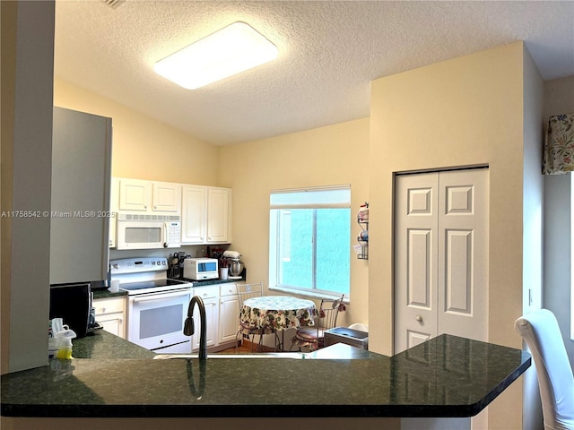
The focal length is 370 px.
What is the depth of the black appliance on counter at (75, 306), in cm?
207.4
